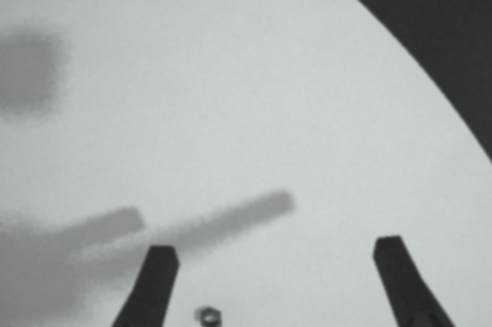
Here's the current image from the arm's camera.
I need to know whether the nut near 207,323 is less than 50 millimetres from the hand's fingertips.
no
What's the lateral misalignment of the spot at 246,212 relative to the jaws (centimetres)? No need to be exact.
left: 1 centimetre
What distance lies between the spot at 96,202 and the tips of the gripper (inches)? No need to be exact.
3 inches
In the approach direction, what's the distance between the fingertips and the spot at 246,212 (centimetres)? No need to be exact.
3 centimetres
